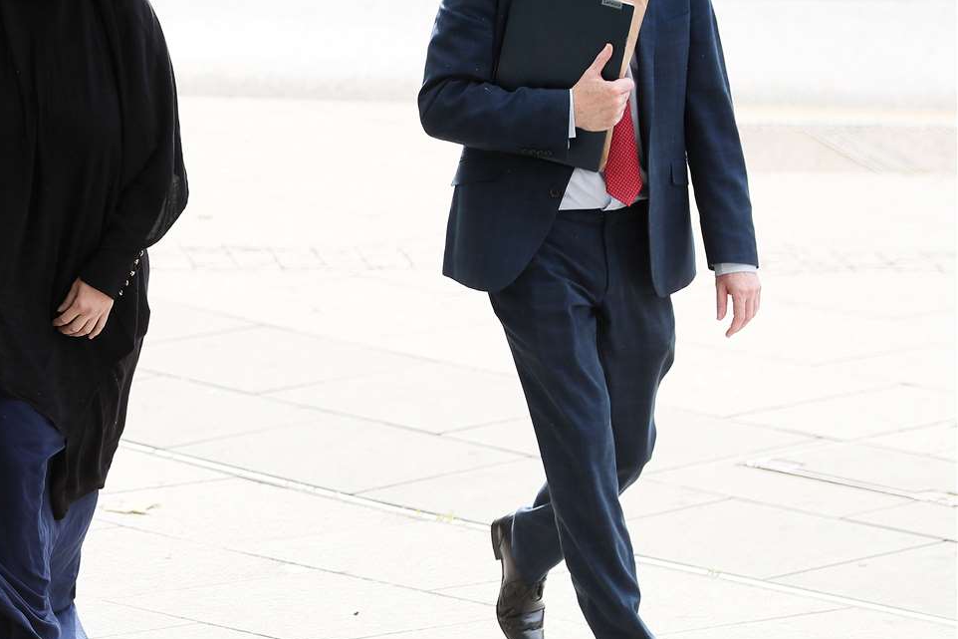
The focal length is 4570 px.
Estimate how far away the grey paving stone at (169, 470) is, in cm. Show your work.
Edges: (105, 486), (224, 478)
Actual size ~ 30.8 cm
Apparent size = sqrt((224 - 105)**2 + (486 - 478)**2) = 119 px
Distance = focal length * actual size / apparent size = 4570 * 30.8 / 119 = 1182.8 cm
